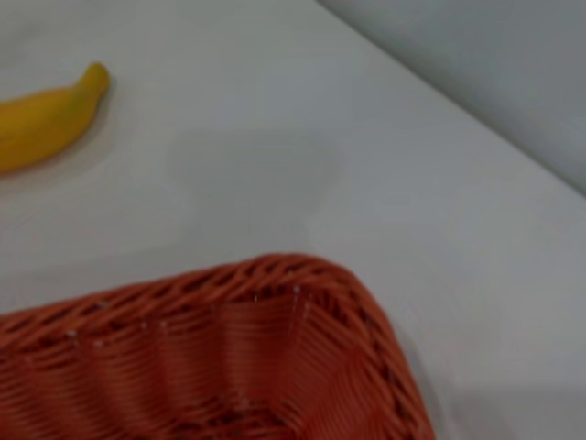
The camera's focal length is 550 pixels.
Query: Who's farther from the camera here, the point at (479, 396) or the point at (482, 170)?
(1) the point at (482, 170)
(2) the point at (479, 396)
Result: 1
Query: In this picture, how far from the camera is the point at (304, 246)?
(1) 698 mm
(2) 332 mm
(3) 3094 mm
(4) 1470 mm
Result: 2
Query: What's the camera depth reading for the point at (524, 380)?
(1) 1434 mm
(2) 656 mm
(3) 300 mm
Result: 3
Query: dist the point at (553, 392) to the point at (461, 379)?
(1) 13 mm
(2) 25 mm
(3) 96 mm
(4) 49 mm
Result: 4
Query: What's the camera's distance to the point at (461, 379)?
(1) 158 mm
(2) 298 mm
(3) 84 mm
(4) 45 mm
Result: 2
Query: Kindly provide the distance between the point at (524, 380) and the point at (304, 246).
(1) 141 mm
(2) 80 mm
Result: 1
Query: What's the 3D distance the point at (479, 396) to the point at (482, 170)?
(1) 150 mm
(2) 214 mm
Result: 1
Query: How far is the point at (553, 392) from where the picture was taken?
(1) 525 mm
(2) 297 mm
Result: 2
